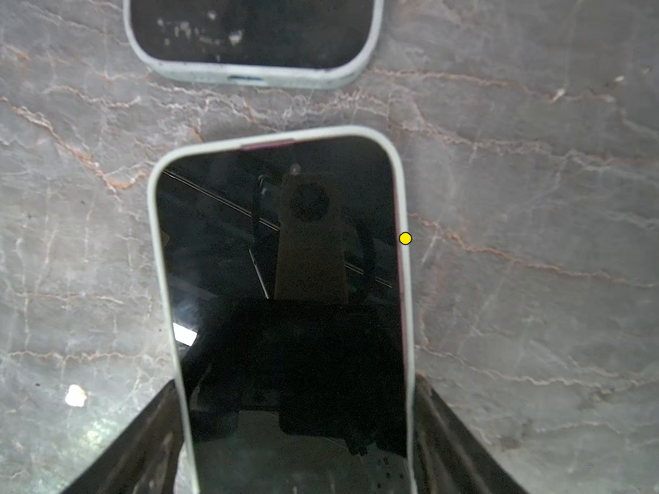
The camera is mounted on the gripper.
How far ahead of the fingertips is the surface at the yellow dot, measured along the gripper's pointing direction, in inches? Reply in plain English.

Looking down the gripper's axis, the fingertips are behind the surface at the yellow dot by 0.7 inches.

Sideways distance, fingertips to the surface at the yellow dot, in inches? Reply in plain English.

The TCP must translate sideways to align with the surface at the yellow dot, by 1.4 inches right.

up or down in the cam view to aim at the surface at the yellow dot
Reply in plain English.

In the gripper's camera frame, the direction toward the surface at the yellow dot is up.

